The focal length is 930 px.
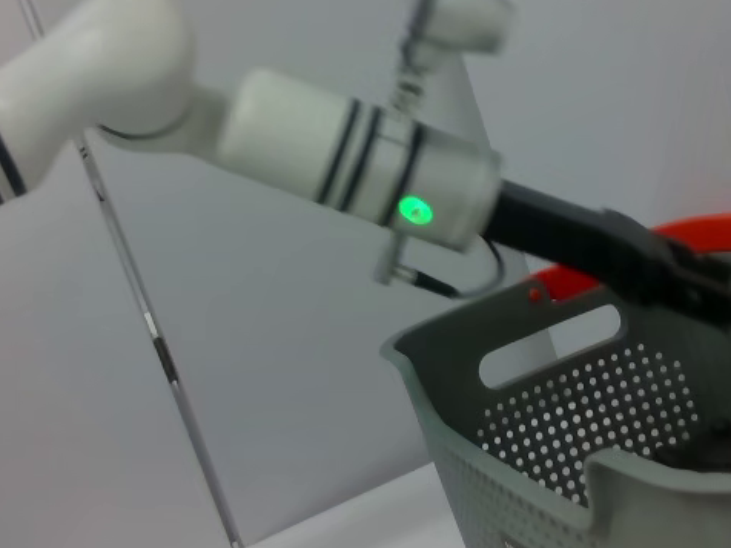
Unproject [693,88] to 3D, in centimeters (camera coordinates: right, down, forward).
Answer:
(22.1, -12.6, 63.7)

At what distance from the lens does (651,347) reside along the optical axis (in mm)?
671

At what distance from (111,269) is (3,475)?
19.7cm

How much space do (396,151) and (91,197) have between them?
1.380 feet

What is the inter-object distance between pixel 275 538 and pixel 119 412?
0.591ft

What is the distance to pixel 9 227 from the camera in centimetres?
78.4

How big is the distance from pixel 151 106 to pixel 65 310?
1.333 feet

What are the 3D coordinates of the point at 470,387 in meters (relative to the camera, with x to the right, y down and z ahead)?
(0.071, 0.077, 0.637)

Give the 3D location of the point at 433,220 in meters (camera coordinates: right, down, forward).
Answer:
(0.035, -0.028, 0.476)

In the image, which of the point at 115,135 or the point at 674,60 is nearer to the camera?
the point at 115,135

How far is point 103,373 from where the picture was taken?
0.816 metres

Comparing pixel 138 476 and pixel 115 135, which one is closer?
pixel 115 135

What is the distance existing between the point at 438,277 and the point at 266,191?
0.190 metres

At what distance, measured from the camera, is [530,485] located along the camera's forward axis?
422mm

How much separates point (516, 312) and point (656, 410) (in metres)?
0.126

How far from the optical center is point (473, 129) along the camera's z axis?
2.971ft

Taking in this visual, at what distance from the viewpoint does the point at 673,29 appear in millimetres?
634

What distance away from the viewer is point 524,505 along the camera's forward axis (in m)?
0.435

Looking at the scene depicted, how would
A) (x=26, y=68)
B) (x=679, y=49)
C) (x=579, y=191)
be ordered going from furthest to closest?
(x=579, y=191)
(x=679, y=49)
(x=26, y=68)

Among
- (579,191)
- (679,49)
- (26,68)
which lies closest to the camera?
(26,68)

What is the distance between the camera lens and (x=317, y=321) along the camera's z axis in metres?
0.868

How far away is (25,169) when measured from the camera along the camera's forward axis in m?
0.445

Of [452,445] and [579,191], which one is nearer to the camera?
[452,445]
